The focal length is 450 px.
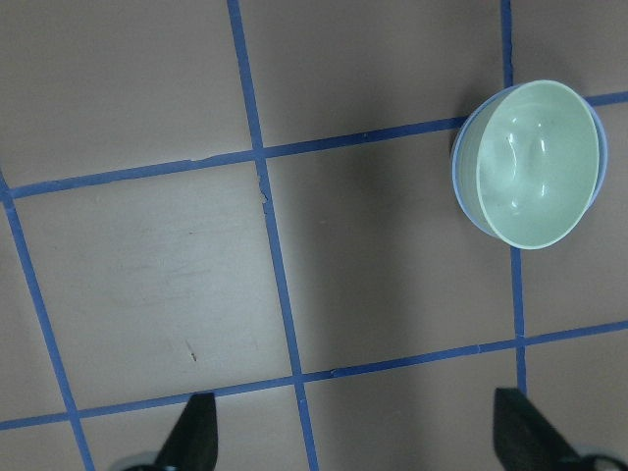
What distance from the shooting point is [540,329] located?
485mm

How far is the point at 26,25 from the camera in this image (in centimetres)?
39.4

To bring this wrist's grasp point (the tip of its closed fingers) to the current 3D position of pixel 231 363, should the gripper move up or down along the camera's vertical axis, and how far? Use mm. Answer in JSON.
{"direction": "down", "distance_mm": 75}

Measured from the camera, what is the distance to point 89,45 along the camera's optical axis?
400 millimetres

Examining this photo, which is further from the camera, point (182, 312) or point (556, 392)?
point (556, 392)

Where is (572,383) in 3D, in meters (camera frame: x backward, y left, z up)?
(-0.503, -0.283, -0.162)

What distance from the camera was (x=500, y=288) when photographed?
472mm

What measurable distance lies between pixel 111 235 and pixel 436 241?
0.319 meters

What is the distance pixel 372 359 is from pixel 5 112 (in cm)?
42.5

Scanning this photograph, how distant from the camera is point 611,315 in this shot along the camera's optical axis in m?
0.486

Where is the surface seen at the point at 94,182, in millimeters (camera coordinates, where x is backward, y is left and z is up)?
(-427, 208, 52)

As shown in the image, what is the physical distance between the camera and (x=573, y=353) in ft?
1.621

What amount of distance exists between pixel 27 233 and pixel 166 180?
5.66 inches

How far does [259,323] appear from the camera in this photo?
46.8cm

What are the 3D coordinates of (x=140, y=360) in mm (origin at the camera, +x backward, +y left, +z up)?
(-471, 182, -128)

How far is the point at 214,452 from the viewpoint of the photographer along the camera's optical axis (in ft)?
0.468

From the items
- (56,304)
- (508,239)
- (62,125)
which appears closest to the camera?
(508,239)

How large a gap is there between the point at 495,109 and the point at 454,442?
1.208 ft

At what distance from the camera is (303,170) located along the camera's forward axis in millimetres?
434

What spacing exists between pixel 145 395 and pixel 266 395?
0.417 ft

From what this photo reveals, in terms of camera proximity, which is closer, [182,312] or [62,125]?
[62,125]

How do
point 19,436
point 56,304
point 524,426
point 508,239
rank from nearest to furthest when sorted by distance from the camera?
point 524,426 → point 508,239 → point 56,304 → point 19,436

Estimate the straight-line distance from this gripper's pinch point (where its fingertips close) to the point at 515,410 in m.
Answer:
0.055

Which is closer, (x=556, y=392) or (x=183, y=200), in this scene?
(x=183, y=200)

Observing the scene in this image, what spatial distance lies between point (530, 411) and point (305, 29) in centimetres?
37.1

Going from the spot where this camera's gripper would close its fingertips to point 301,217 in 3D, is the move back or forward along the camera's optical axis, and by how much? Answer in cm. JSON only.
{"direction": "forward", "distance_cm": 28.4}

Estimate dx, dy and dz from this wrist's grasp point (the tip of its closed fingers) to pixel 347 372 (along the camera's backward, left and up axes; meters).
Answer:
(-0.325, -0.021, -0.087)
